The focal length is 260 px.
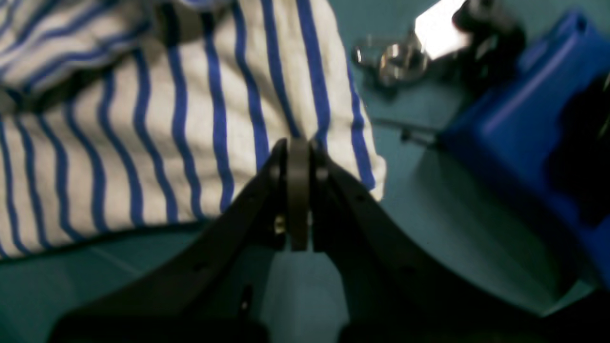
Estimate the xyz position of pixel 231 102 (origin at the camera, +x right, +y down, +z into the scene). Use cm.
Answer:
(-4.0, -3.8, 14.2)

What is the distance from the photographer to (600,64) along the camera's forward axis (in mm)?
119

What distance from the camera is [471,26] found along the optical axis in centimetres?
12.9

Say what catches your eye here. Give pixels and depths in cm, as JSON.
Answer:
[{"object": "blue block", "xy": [524, 118], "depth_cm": 12.0}]

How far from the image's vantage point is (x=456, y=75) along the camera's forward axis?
0.154 metres

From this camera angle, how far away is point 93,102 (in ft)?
0.443

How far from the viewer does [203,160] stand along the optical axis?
0.464ft

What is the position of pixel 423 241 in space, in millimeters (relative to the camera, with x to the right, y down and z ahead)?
(73, 43, 160)

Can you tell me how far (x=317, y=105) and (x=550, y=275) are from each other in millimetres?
188

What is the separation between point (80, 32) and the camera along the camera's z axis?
12.9 centimetres

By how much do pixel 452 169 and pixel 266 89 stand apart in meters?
0.120

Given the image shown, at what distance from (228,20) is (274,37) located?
0.027 metres

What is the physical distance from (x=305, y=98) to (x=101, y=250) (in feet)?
0.468

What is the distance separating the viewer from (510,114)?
12.1 cm

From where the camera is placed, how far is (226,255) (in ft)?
0.197

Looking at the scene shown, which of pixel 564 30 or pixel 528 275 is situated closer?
pixel 564 30
